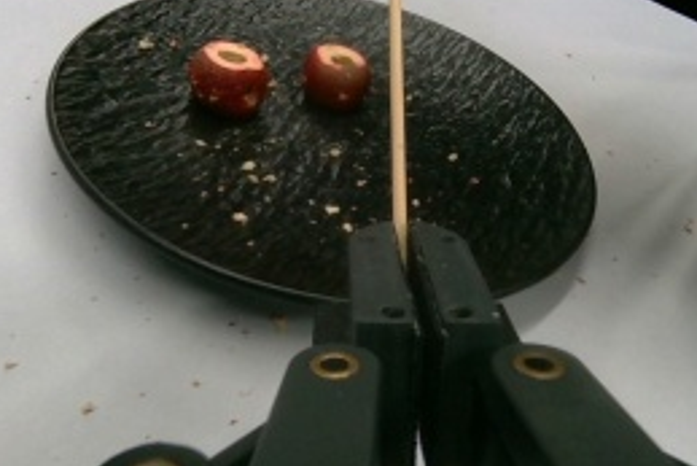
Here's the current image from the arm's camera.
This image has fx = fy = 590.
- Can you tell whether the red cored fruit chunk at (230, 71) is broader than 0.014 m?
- yes
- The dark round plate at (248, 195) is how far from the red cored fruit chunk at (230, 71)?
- About 0.052 m.
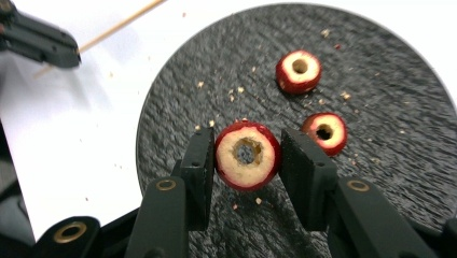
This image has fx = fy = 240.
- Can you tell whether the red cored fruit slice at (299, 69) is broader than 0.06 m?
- no
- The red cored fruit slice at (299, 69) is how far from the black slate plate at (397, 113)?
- About 0.071 m.
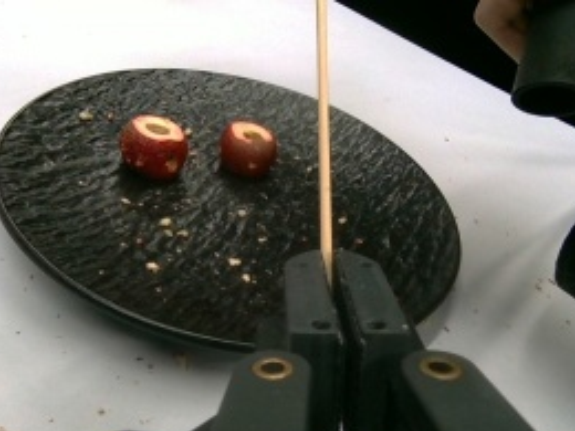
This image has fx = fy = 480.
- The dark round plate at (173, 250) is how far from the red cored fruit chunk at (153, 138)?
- About 0.056 m.
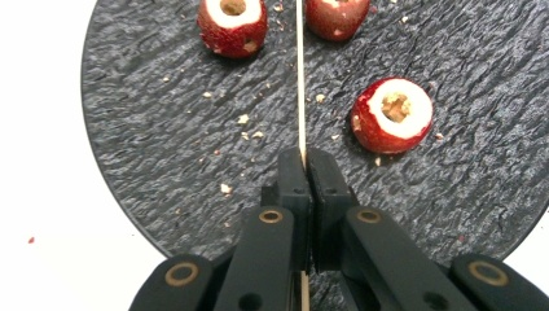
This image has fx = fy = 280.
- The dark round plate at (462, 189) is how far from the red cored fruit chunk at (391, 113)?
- About 0.045 m.
